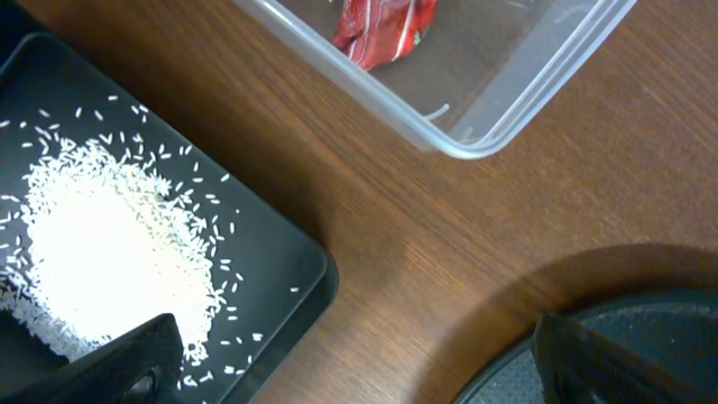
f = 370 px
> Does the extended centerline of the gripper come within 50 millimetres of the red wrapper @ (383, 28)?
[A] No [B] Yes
A
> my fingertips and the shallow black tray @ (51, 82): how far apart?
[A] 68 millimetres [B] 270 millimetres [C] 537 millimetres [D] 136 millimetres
B
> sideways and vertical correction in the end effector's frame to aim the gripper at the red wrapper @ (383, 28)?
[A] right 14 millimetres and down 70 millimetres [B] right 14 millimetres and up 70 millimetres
B
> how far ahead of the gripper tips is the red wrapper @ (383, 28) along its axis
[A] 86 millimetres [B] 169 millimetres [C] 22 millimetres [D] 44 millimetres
B
